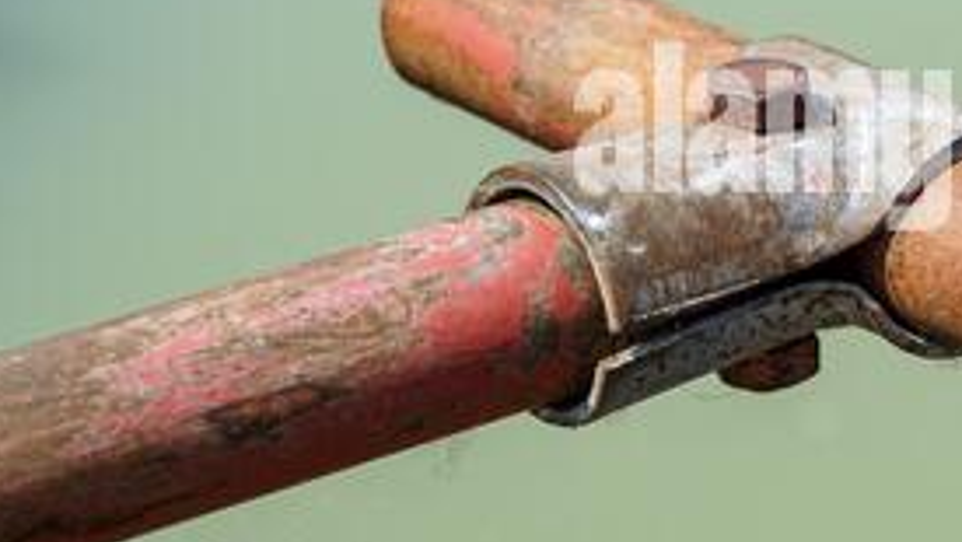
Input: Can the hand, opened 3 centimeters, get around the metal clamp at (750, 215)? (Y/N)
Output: N
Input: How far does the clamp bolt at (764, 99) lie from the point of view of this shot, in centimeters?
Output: 93.2 centimeters
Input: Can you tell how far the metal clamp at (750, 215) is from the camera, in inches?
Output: 35.7 inches
